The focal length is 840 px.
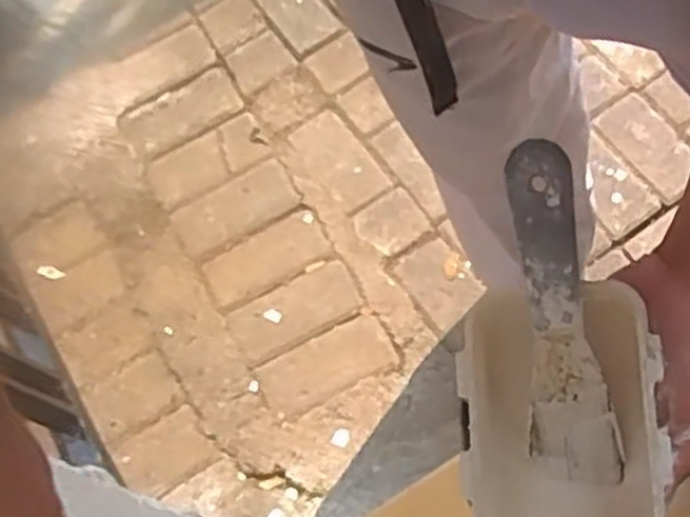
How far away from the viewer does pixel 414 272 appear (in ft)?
4.431

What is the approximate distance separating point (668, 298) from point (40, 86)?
1.482 meters

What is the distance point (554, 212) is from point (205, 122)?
119.1 centimetres

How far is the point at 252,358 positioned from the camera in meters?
1.354

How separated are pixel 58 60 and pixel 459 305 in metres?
0.900

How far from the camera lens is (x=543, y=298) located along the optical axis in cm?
41.2

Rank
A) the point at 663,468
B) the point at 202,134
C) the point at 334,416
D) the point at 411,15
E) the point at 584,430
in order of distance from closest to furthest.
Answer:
the point at 663,468 < the point at 584,430 < the point at 411,15 < the point at 334,416 < the point at 202,134

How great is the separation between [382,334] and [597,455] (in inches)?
35.94

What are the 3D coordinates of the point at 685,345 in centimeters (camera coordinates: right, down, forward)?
(17.6, 4.5, 40.5)

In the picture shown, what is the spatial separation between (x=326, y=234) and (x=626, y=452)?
1.010 meters

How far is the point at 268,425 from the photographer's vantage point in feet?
4.332

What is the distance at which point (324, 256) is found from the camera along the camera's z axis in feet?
4.578

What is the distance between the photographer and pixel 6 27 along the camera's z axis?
164.6 cm

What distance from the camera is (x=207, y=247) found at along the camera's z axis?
4.767 ft

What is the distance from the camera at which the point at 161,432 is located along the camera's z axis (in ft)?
4.480

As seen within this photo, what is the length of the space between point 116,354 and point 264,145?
1.342 feet

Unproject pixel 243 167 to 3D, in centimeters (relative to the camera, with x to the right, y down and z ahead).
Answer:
(-15.0, -14.6, 149.3)

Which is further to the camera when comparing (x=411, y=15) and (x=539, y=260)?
(x=411, y=15)

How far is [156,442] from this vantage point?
4.472 ft

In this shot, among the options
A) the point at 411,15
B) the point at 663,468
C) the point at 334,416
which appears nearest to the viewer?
the point at 663,468

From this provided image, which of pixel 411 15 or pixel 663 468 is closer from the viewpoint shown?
pixel 663 468

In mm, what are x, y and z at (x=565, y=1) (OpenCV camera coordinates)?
(140, -161, 520)

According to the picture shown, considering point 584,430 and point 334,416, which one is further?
point 334,416
